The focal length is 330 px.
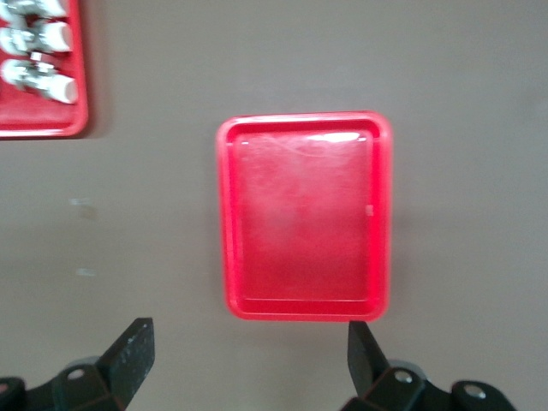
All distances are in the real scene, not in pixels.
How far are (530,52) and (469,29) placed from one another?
0.306 feet

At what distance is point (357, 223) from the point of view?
0.537 meters

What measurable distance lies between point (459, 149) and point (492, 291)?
238mm

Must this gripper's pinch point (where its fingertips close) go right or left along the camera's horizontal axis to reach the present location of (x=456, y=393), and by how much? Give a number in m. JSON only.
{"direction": "right", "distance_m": 0.064}

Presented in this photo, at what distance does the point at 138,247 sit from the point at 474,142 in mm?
582

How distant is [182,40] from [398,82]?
1.137 ft

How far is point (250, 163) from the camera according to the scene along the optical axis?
543 millimetres

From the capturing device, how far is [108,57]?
1.787 feet

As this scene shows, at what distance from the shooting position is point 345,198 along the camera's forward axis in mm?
534

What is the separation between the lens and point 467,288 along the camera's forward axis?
0.536 m

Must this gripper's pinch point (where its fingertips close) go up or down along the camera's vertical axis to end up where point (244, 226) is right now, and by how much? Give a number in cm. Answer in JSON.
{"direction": "up", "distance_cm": 2.7}

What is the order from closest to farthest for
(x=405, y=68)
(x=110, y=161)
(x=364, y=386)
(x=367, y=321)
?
(x=364, y=386) < (x=405, y=68) < (x=367, y=321) < (x=110, y=161)

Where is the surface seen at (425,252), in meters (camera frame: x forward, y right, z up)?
(0.535, 0.241, -0.074)

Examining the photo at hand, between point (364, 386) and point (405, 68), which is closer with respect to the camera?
point (364, 386)

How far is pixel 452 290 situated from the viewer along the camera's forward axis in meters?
0.539

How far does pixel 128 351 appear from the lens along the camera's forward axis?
12.4 centimetres

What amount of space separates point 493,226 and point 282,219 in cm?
33.3

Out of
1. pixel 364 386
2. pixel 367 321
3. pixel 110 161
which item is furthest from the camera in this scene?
pixel 110 161

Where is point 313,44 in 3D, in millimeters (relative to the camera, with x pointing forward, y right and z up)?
(508, 58, 251)

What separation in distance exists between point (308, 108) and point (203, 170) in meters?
0.200

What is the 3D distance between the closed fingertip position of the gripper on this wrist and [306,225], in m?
0.389

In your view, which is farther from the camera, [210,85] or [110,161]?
[110,161]

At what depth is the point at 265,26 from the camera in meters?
0.512

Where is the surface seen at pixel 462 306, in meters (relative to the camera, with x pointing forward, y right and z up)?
(0.541, 0.307, -0.165)

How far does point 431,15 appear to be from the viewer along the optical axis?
1.593ft

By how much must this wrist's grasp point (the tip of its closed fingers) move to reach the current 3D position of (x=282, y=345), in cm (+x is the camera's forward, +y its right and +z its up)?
(42.1, 2.1, -18.6)

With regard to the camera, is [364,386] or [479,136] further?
[479,136]
